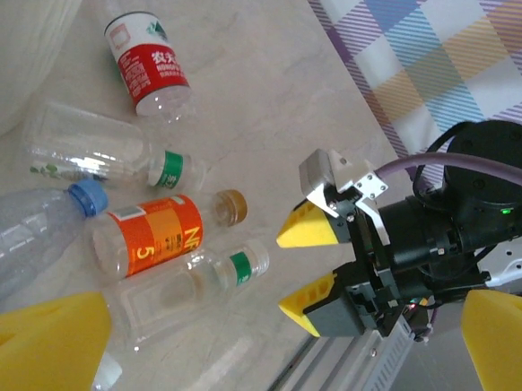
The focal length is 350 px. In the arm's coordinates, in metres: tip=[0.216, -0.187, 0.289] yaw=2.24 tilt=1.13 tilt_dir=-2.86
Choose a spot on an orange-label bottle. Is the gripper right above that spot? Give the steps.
Orange-label bottle: pixel (148, 239)
Spot straight below the gripper: (68, 359)
Error right in the image ≈ 0.025 m
Error up in the image ≈ 0.086 m
Image right, in the arm's axes = (cos(yaw), sin(yaw)) = (cos(2.24), sin(2.24)) = (-0.620, 0.784)
Image up, in the arm's axes = (-sin(yaw), cos(yaw)) = (-0.784, -0.620)
Move = error right × image right + error up × image up = 0.025 × (-0.620, 0.784) + 0.086 × (-0.784, -0.620) = (-0.083, -0.034) m
New position = tip + move = (0.216, -0.187) + (-0.083, -0.034) = (0.133, -0.221) m
Distance to move = √((-0.083)² + (-0.034)²) = 0.090 m
Lined up (within 0.02 m)? 0.090 ≥ 0.02, so no
